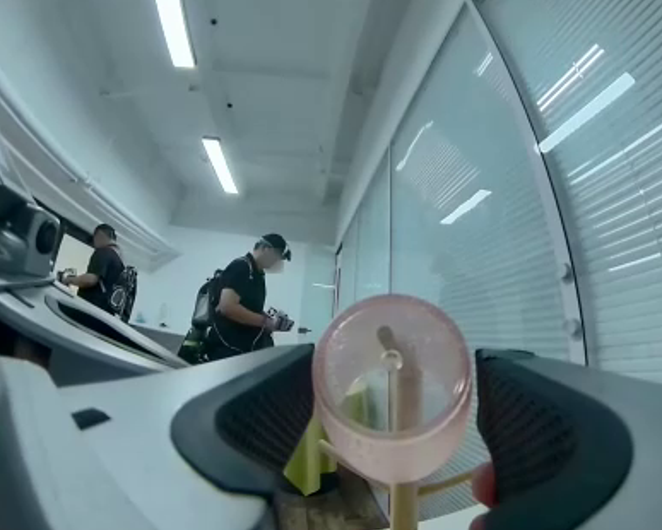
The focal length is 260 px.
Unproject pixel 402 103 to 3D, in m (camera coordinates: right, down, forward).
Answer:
(0.404, -0.981, 1.332)

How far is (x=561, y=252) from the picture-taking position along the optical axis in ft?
1.213

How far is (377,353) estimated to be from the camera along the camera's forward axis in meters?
0.090

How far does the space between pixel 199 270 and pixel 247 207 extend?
3.983 ft

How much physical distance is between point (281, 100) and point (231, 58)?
2.124ft

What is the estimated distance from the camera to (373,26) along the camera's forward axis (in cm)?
155.7

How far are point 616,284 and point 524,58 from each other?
619 mm

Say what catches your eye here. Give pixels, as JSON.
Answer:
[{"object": "pink cup", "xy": [392, 368]}]

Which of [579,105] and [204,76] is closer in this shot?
[579,105]

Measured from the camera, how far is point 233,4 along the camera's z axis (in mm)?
1457

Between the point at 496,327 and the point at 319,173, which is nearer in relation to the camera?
the point at 496,327

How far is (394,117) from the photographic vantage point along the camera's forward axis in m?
1.485

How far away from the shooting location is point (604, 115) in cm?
24.7

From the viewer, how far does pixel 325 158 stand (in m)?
3.113

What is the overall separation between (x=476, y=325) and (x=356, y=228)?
78.81 inches

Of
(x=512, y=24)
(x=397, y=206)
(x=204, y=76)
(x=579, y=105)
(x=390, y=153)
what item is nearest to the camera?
(x=579, y=105)

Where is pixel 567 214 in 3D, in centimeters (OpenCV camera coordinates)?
(45.1, -8.4, 36.1)

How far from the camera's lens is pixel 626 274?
24.5 centimetres
